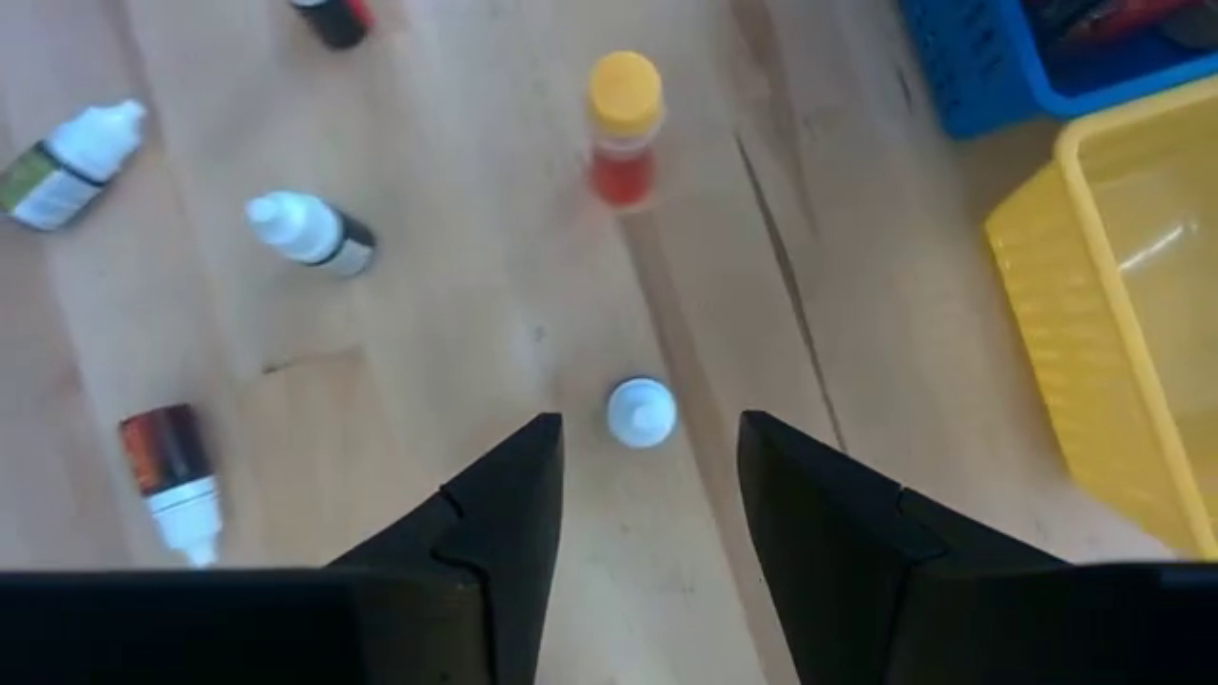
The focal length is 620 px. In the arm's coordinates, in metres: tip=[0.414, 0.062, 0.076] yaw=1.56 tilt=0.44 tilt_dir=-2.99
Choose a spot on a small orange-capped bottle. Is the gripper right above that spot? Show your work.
Small orange-capped bottle: pixel (623, 82)
Spot straight below the gripper: (662, 422)
Gap right in the picture ≈ -0.008 m
Gap up in the picture ≈ 0.075 m
Picture right, in the arm's axes = (cos(yaw), sin(yaw)) = (cos(1.56), sin(1.56)) = (0.011, 1.000)
Picture up, in the arm's axes = (-sin(yaw), cos(yaw)) = (-1.000, 0.011)
Move = gap right · picture right + gap up · picture up = -0.008 · (0.011, 1.000) + 0.075 · (-1.000, 0.011) = (-0.075, -0.007) m
Target = tip + move = (0.414, 0.062) + (-0.075, -0.007) = (0.339, 0.055) m
Distance to move = √((-0.075)² + (-0.007)²) = 0.075 m
Lined up (within 0.02 m)? 0.075 ≥ 0.02, so no
